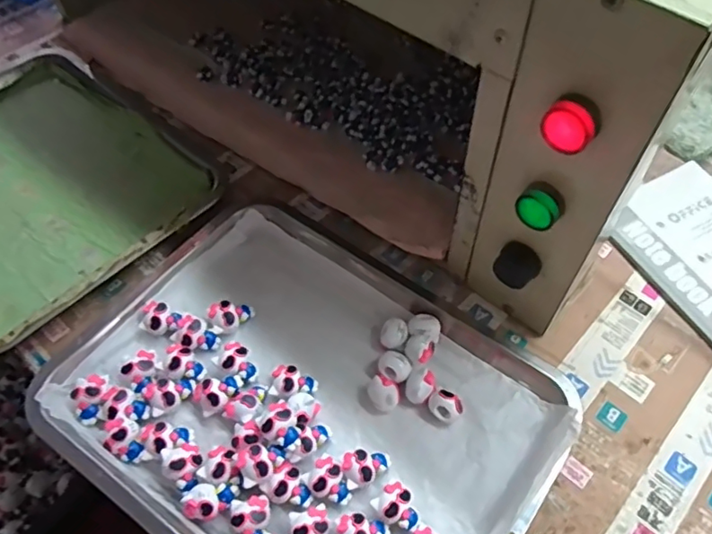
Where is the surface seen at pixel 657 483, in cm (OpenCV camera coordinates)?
(22.2, 15.9, 38.4)

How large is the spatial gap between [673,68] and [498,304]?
0.250 metres

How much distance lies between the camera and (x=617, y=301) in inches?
18.48

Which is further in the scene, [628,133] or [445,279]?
[445,279]

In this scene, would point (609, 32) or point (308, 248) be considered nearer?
point (609, 32)

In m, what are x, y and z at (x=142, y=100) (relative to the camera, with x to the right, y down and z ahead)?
(-0.221, -0.173, 0.623)

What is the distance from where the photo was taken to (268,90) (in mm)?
608

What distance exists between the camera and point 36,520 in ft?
1.798

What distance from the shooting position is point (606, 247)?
501 mm

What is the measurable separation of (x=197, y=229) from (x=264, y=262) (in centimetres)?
6.5

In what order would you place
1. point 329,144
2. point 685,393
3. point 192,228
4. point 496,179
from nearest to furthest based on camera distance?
1. point 496,179
2. point 685,393
3. point 192,228
4. point 329,144

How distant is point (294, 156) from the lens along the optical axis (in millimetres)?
561

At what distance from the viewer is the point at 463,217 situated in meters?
0.423

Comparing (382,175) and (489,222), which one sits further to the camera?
(382,175)

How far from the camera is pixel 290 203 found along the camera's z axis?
540 millimetres

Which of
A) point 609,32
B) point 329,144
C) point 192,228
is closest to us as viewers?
point 609,32

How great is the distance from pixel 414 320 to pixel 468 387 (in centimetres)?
6.7

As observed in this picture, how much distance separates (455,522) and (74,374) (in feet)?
0.991

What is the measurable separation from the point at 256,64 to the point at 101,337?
336 millimetres

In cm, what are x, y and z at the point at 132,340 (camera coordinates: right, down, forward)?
(-17.5, 6.0, 45.9)

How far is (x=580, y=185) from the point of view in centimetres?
32.6

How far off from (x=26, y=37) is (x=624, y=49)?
720 mm

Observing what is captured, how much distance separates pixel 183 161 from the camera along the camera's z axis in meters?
0.559
